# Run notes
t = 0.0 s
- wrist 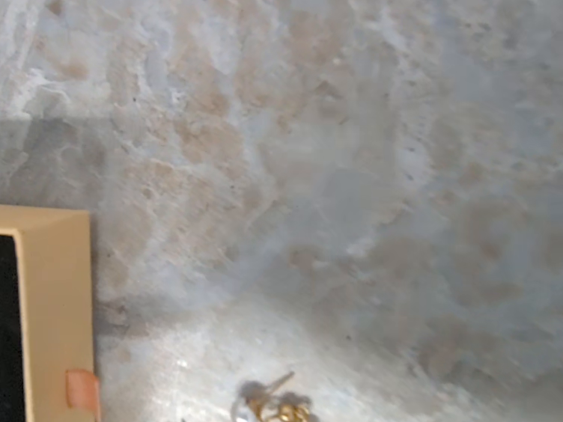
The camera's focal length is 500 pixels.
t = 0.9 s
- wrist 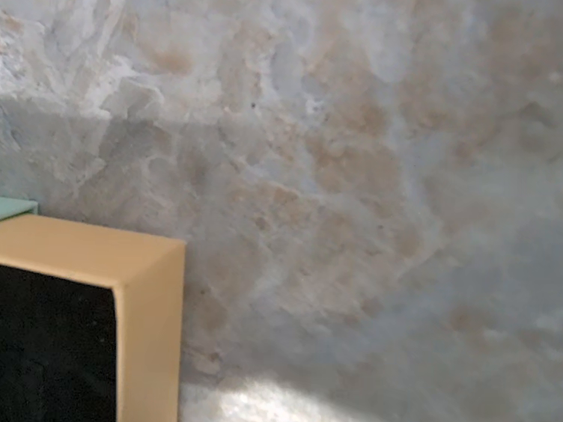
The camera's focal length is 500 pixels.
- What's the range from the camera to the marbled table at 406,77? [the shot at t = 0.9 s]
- About 10.3 cm
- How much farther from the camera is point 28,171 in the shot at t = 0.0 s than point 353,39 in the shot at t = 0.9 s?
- 3.6 cm
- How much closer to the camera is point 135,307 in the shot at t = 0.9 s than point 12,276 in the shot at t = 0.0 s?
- 2.2 cm
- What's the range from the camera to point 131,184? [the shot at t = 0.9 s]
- About 11.7 cm
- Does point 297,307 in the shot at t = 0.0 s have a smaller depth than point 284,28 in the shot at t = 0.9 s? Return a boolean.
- False
